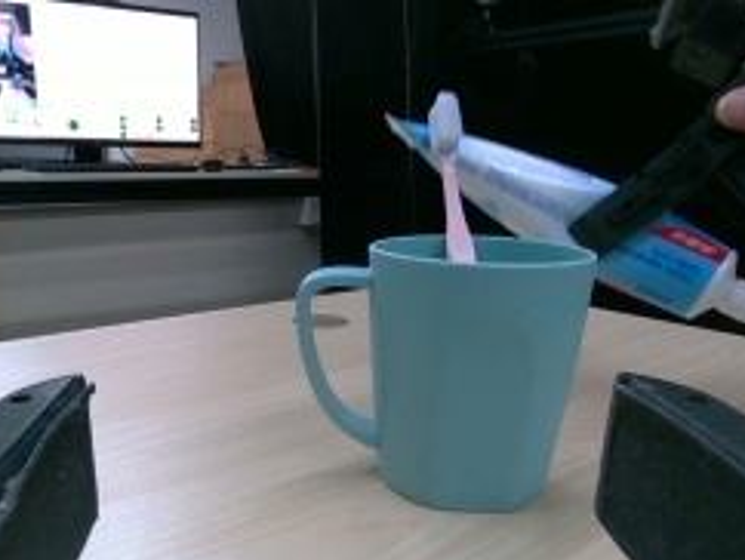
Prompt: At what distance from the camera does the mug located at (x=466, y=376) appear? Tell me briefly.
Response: It's roughly 0.243 m from the lens.

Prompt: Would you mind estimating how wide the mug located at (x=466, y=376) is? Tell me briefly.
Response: Looks like 0.112 m.

